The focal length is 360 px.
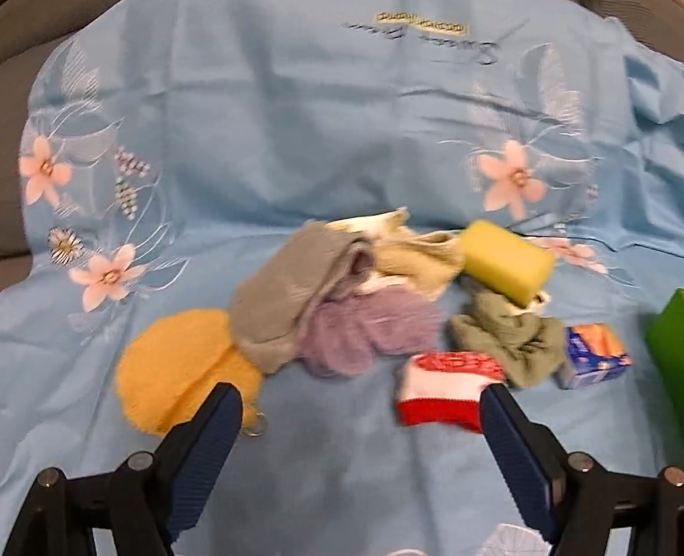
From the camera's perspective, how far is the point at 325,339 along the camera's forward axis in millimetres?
240

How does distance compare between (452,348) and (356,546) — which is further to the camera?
(452,348)

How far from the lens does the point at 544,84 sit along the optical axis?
32.2cm

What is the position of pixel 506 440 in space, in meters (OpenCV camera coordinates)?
(0.045, 0.045, 0.085)

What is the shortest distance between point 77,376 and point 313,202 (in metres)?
0.30

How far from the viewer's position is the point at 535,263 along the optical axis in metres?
0.29

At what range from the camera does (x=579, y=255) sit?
0.40 metres

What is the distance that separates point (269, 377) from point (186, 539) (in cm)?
13.8

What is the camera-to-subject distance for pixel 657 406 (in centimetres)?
21.7

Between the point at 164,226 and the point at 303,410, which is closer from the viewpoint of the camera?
the point at 303,410

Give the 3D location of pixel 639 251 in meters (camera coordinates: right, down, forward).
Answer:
(0.469, -0.048, 0.427)

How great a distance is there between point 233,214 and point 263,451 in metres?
0.28

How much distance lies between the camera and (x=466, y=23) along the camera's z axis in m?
0.31

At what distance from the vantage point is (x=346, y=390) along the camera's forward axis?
0.842 ft

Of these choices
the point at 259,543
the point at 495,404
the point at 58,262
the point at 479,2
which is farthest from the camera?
the point at 58,262

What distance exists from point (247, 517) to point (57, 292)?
34.8cm

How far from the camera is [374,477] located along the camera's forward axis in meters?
0.20

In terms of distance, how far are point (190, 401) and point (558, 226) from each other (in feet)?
1.51

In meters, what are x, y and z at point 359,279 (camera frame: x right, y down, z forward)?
(0.012, 0.001, 0.254)

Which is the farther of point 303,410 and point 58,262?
point 58,262

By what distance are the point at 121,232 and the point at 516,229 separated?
19.96 inches

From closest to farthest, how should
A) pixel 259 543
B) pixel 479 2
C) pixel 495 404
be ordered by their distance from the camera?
pixel 495 404 < pixel 259 543 < pixel 479 2

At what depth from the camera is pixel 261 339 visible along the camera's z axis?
0.25 meters
